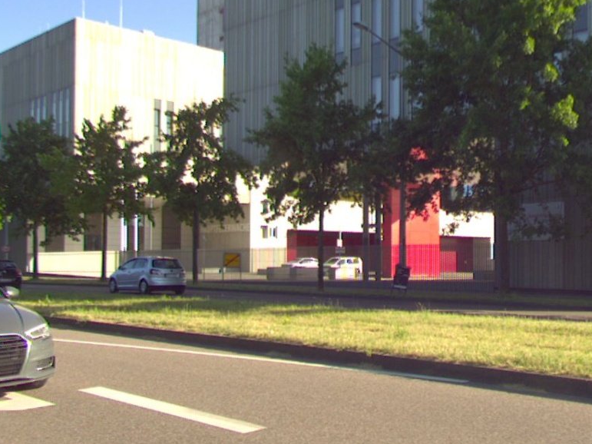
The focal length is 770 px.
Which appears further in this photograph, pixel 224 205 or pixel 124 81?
pixel 124 81

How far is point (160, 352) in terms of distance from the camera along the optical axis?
11.7 metres

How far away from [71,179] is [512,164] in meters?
33.1

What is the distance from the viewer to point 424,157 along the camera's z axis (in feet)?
88.7

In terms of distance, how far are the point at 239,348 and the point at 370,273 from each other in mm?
29554

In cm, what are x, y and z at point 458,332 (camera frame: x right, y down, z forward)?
(259, 170, 1189)

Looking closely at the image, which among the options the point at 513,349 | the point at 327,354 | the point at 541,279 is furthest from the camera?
the point at 541,279

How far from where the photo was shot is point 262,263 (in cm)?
4810

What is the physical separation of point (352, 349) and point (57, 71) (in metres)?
66.9

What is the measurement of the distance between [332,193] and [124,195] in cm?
2020

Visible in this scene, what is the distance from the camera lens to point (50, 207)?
55605 mm

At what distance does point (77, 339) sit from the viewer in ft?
45.6

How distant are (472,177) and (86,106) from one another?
1935 inches

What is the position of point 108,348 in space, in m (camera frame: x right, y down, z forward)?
(-2.82, 1.89, 12.34)

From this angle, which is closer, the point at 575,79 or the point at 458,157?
the point at 575,79

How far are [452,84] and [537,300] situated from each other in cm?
952

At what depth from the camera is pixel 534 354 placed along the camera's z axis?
341 inches

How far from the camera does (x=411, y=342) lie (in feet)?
33.8

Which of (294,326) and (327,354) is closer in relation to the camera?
(327,354)

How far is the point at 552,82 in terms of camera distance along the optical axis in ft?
72.6

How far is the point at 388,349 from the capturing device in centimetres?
947

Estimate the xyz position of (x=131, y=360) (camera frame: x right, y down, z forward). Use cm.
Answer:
(-220, 186, 1096)

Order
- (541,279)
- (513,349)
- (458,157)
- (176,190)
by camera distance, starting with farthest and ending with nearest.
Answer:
(176,190)
(541,279)
(458,157)
(513,349)
